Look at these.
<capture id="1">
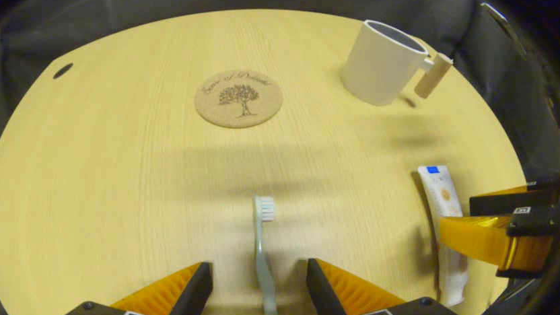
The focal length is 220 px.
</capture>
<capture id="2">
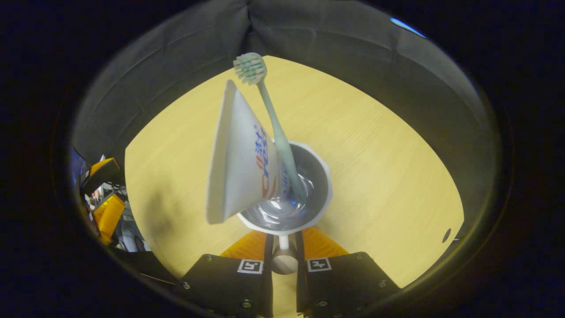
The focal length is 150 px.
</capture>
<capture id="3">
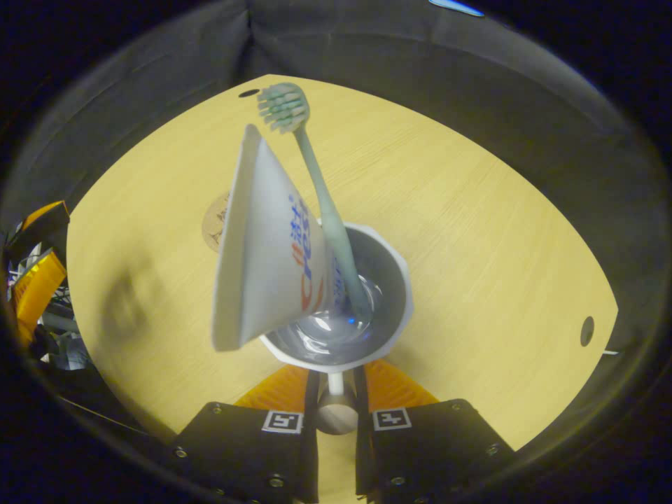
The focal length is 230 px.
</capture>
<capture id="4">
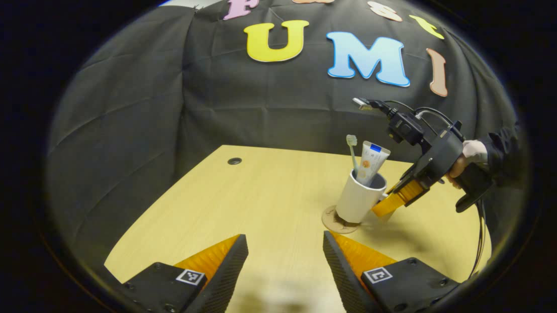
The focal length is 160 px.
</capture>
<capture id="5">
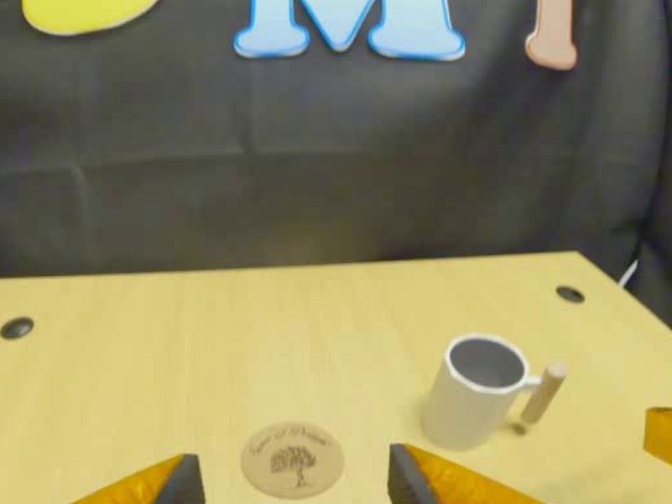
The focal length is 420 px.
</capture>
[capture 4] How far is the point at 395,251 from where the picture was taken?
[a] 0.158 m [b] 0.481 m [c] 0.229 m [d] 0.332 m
[c]
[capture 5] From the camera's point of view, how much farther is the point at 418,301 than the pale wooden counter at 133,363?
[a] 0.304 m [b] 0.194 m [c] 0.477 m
[b]
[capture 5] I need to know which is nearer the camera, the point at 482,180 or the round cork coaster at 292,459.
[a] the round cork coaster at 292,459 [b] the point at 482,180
[a]
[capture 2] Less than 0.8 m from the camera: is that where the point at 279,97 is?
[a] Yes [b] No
[a]
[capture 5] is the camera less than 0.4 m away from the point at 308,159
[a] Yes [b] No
[b]
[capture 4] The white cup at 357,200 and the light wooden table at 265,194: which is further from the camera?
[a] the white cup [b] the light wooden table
[b]
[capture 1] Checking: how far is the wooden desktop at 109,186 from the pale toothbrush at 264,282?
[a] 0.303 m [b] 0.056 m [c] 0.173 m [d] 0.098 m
[c]
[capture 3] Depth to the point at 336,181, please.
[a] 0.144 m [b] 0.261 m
[b]
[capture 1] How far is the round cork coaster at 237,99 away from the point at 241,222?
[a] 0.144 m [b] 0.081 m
[a]
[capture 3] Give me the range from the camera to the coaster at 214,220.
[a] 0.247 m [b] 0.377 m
[a]
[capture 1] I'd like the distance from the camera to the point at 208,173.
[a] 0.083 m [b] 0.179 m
[b]
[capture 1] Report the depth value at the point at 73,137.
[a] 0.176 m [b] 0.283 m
[a]
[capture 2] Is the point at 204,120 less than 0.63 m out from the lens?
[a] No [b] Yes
[b]
